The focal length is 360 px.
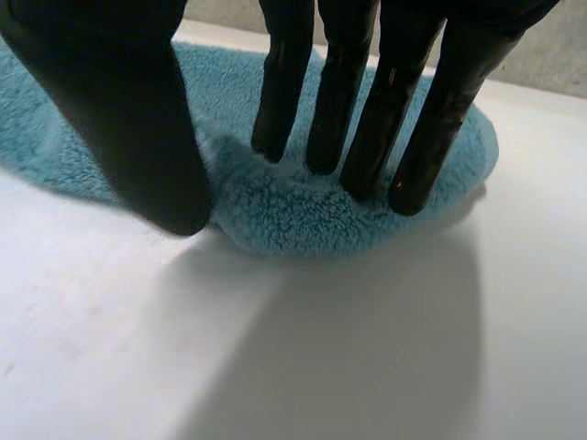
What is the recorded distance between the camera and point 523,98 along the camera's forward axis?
1.635 ft

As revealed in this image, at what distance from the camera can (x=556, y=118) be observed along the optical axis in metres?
0.452

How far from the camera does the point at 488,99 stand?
0.484m

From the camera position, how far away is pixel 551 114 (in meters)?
0.461

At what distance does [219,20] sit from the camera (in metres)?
0.680

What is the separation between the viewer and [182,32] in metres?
0.617
